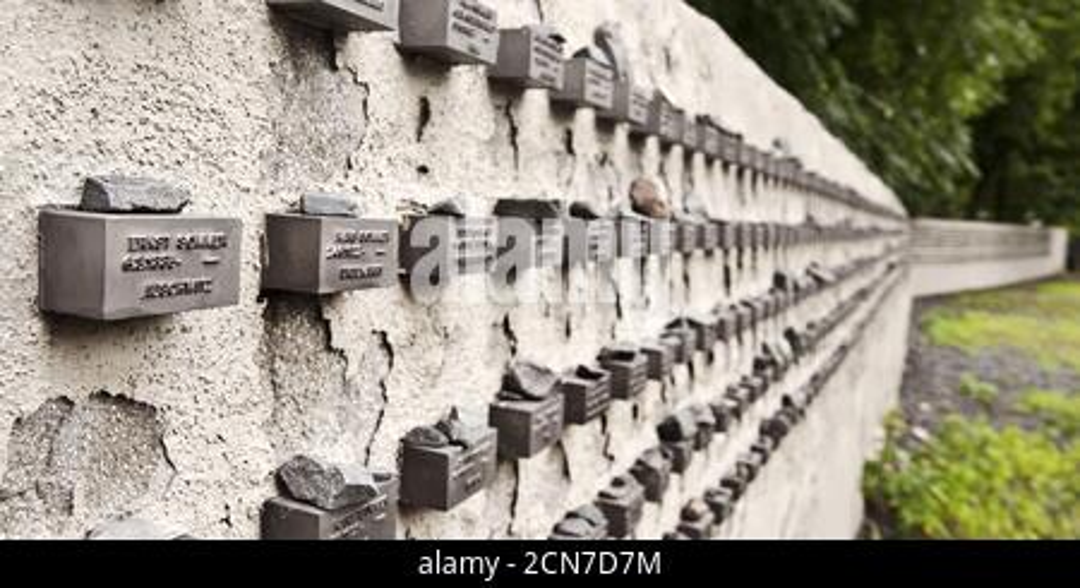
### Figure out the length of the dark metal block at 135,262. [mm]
100

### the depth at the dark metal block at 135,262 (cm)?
82.6

